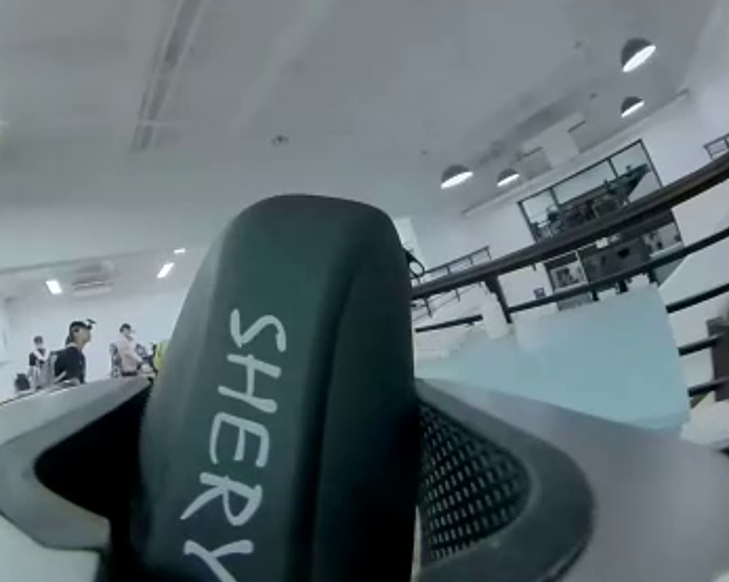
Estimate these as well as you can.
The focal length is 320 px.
1. The spot at (68, 104) and the spot at (335, 49): which one is nearer to the camera? Reply in plain English.
Between the spot at (68, 104) and the spot at (335, 49), the one more in the foreground is the spot at (68, 104).
2. Tell me which of the spot at (133, 211) and the spot at (49, 255) is more distant from the lens. Reply in plain English.
When the spot at (133, 211) and the spot at (49, 255) are compared by camera distance, the farther is the spot at (133, 211).
3. Along the viewing direction, how far away is the spot at (198, 106)? Reply in plain English.
From where the picture was taken, the spot at (198, 106) is about 9.4 ft away.
4. how about the spot at (251, 59), is it farther than 5 ft from the camera
Answer yes or no.
Yes.
5. how far away is the spot at (99, 156) from the camera in this shot
Reply in plain English.
The spot at (99, 156) sits 8.4 ft from the camera.
6. Quick check: how far is the spot at (198, 106) from the spot at (49, 255)? Reply in plain English.
The 3D distance between the spot at (198, 106) and the spot at (49, 255) comes to 8.0 ft.
